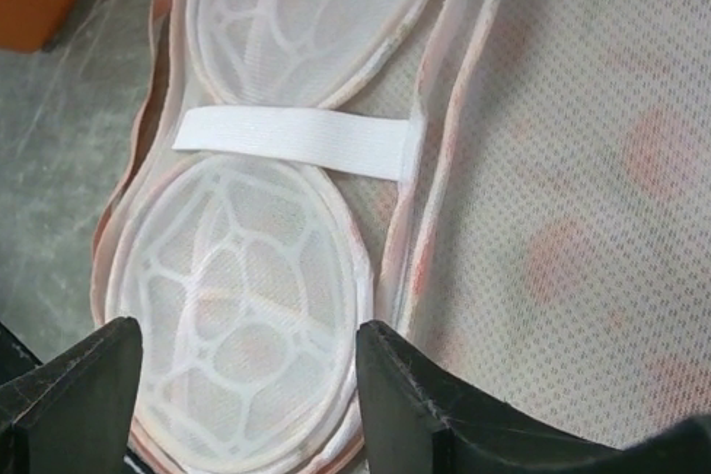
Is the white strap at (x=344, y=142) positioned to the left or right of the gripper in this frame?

Right.

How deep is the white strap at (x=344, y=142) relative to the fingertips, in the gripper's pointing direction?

10.9 cm.

